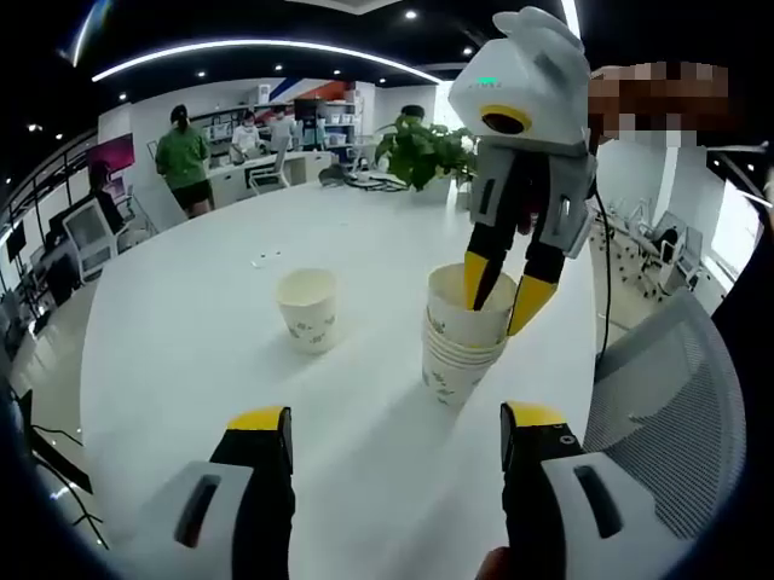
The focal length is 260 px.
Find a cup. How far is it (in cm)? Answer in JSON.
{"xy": [305, 290], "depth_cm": 26.4}
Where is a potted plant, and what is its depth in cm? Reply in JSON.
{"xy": [431, 156], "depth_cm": 70.0}
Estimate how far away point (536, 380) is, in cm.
26.5
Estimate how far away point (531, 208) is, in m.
0.161
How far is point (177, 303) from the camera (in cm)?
34.0
